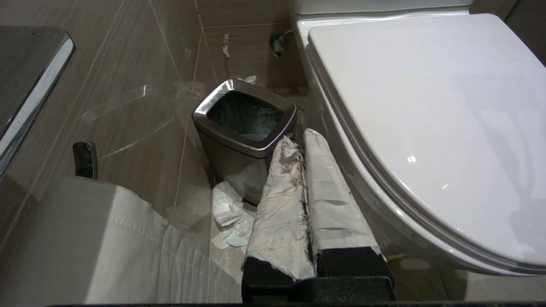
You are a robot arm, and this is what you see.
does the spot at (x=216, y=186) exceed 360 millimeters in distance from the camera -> yes
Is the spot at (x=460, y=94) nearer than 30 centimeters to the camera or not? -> no
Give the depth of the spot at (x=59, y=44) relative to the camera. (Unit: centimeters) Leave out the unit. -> 12.4
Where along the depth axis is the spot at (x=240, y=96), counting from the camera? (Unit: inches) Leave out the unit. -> 27.3
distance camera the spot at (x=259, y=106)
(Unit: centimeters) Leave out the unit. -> 68.8
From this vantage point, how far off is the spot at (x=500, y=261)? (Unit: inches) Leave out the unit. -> 12.4
